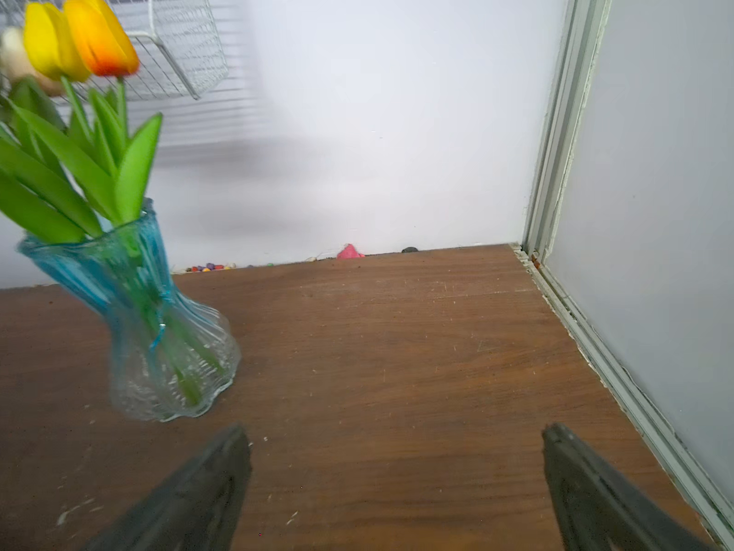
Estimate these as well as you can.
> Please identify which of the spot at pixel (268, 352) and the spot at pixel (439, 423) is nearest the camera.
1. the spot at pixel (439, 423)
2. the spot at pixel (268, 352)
1
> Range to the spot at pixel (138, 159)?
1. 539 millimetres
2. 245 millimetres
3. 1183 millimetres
2
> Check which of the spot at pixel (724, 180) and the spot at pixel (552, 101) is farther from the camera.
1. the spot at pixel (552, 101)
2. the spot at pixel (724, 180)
1
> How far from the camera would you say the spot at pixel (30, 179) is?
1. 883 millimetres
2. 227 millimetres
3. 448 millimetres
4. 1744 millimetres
2
